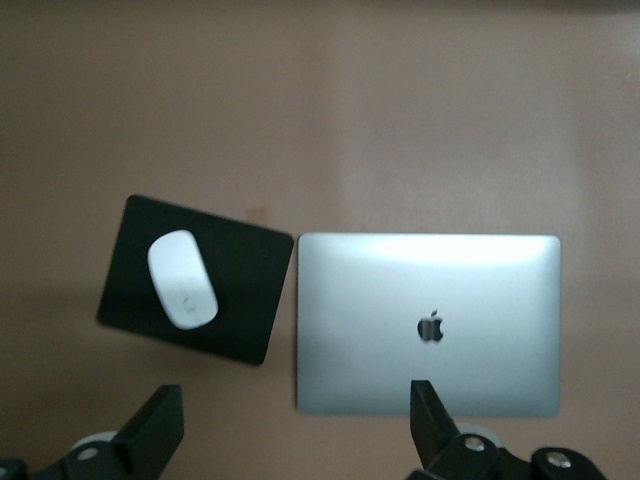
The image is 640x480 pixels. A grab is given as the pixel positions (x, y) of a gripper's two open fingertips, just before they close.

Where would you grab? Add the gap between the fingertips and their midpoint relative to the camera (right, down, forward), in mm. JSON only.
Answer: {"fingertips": [[155, 290], [215, 267]], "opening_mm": 75, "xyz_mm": [-160, 40, 451]}

